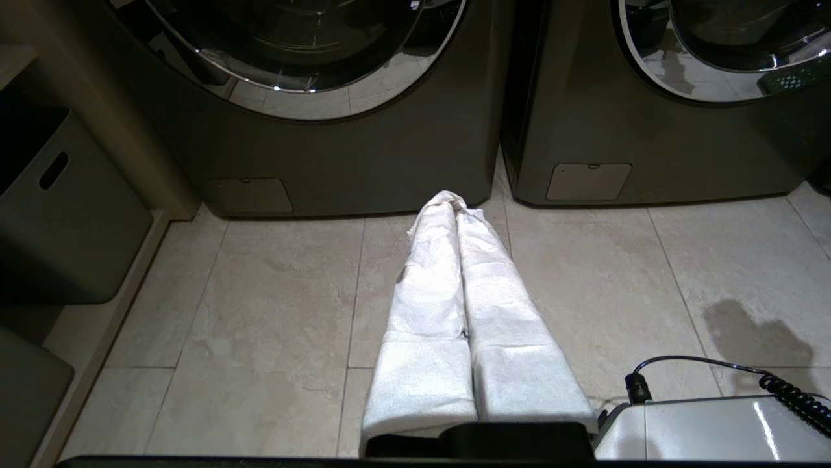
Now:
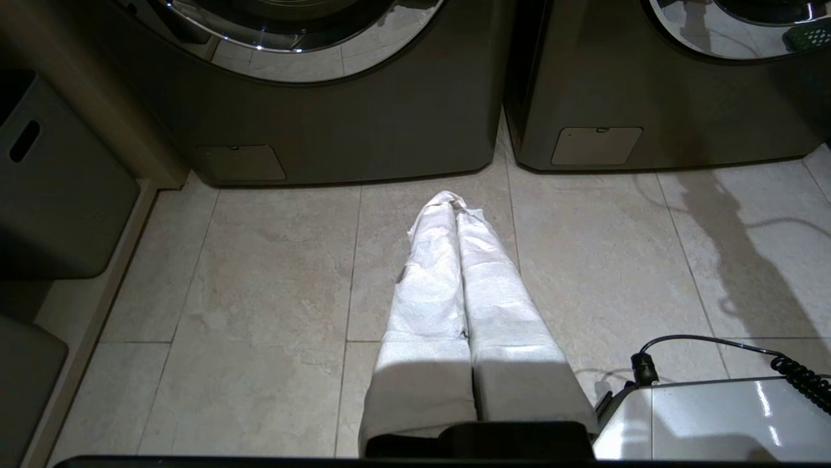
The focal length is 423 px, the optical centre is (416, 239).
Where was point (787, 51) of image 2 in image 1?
[762, 94]
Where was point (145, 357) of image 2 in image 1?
[148, 382]
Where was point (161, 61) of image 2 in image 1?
[184, 99]
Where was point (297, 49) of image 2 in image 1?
[311, 90]
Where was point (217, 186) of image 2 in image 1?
[227, 217]
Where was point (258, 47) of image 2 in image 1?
[275, 87]
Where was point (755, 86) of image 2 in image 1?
[733, 126]
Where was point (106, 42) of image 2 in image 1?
[135, 82]
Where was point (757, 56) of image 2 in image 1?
[735, 99]
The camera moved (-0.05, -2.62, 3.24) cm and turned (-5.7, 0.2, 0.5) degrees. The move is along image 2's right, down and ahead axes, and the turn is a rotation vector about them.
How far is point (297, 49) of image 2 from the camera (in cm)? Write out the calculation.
Match in image 1: (311, 90)
Lens distortion: small
Without the rotation = (311, 90) rotated by (5.7, -0.2, -0.5) degrees = (303, 42)
Shift in y = 42 - 49 = -7 px, too small to triangulate
Depth by eye: about 67.2 cm
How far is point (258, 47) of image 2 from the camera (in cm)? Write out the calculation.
Match in image 1: (275, 87)
Lens distortion: small
Without the rotation = (275, 87) rotated by (5.7, -0.2, -0.5) degrees = (266, 39)
Shift in x = 266 - 258 = 8 px, too small to triangulate
Depth by eye: about 66.6 cm
